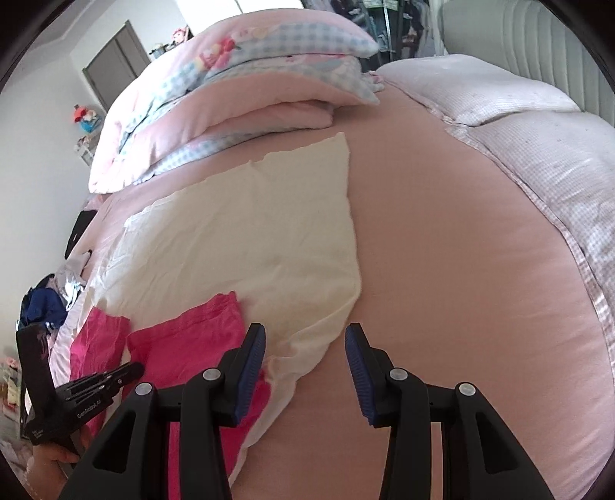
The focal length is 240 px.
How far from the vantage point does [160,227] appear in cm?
34.1

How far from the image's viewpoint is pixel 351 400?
11.6 cm

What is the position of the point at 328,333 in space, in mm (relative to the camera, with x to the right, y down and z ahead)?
(14, 43, 144)

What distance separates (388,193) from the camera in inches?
8.19

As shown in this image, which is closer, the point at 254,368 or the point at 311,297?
the point at 254,368

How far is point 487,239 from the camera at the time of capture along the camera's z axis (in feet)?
0.473

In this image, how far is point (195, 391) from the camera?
57 millimetres

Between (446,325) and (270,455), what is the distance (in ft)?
0.433

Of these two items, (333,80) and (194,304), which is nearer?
(194,304)

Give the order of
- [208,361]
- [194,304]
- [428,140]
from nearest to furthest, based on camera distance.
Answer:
[208,361] → [194,304] → [428,140]

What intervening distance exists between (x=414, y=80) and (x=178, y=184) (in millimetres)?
607

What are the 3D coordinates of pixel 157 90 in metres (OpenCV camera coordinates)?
(-0.347, -0.405, 0.356)

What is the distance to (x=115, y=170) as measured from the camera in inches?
19.34

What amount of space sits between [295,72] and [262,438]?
0.473m

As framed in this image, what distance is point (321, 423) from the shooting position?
0.367 ft

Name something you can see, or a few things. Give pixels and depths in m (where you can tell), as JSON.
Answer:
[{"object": "trousers", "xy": [191, 339], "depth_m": 0.176}, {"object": "pale checked duvet", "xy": [518, 134]}]

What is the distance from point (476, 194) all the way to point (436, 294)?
0.397ft

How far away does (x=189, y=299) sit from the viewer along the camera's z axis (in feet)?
0.683
